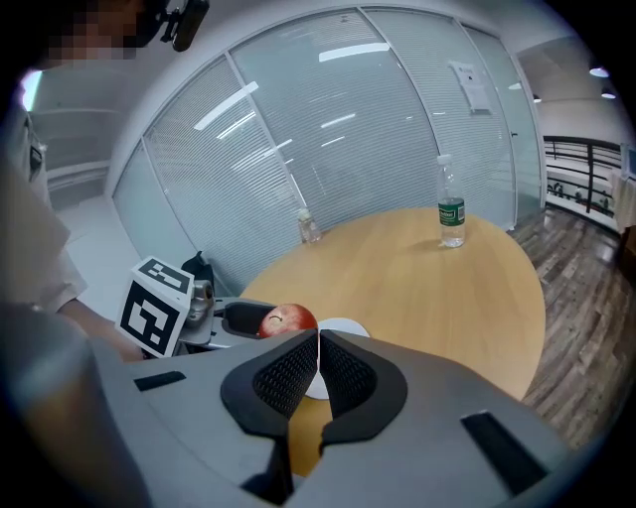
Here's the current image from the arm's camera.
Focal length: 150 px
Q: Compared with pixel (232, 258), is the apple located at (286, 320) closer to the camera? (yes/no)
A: yes
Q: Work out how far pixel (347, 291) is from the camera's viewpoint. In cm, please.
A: 36.5
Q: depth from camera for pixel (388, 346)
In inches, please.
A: 2.9
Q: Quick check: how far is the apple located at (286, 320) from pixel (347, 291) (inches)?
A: 8.8
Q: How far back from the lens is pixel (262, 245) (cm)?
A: 109.9
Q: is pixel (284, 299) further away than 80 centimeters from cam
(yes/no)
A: no
